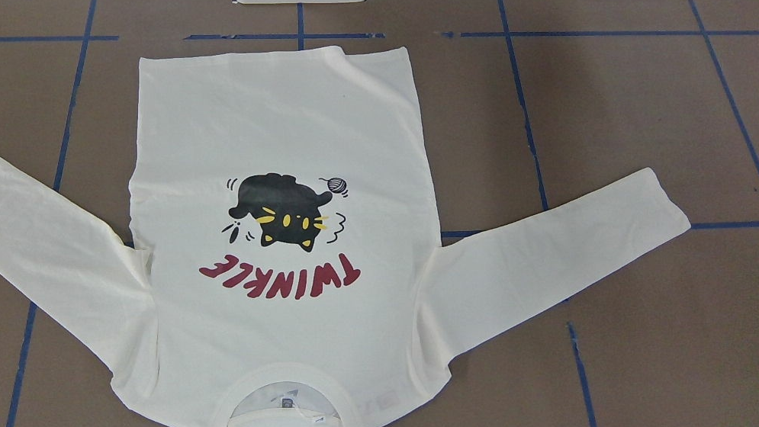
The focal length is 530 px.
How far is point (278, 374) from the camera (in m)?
0.747
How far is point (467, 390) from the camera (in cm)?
75.2
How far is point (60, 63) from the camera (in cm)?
95.7
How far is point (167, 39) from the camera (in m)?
0.981
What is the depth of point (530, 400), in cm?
75.0
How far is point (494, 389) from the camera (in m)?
0.753
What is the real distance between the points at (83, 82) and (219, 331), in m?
0.505
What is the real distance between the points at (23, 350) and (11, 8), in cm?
64.2
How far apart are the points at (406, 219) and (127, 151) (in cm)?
47.8
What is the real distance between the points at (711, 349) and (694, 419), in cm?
10.7
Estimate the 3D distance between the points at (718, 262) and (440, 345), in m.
0.486
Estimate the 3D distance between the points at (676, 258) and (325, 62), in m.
0.675
